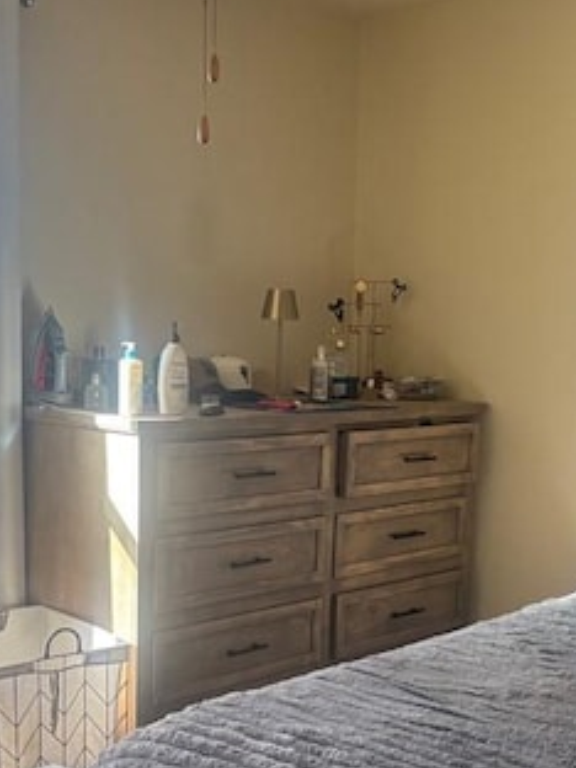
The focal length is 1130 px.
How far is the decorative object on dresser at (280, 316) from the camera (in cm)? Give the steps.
Edges: (280, 286), (280, 396)
True span ≈ 34.0 cm
Apparent span = 396 - 286 = 110 px
Depth = focal length × true span / apparent span = 1130 × 34.0 / 110 = 349.3 cm
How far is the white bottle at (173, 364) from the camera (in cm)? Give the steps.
Edges: (174, 324), (174, 416)
True span ≈ 23.3 cm
Apparent span = 416 - 324 = 92 px
Depth = focal length × true span / apparent span = 1130 × 23.3 / 92 = 286.2 cm
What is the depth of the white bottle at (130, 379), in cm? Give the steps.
Edges: (130, 341), (130, 418)
True span ≈ 18.9 cm
Apparent span = 418 - 341 = 77 px
Depth = focal length × true span / apparent span = 1130 × 18.9 / 77 = 277.4 cm
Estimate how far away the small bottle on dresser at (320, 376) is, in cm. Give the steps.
Edges: (322, 344), (319, 401)
True span ≈ 17.5 cm
Apparent span = √((322 - 319)² + (401 - 344)²) = 57 px
Depth = focal length × true span / apparent span = 1130 × 17.5 / 57 = 346.9 cm
